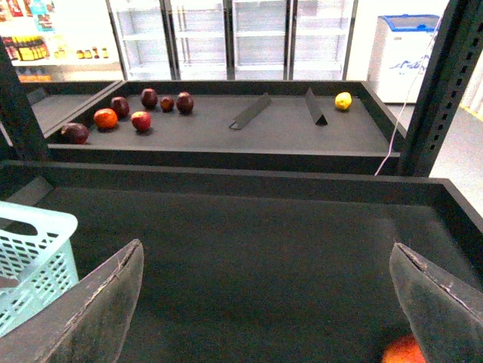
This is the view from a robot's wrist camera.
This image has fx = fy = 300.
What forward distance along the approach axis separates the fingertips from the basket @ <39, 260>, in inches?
About 8.6 inches, forward only.

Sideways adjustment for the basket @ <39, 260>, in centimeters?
28.0 centimeters left, more or less.

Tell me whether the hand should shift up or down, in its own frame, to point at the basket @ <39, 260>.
It's down in the gripper's frame.

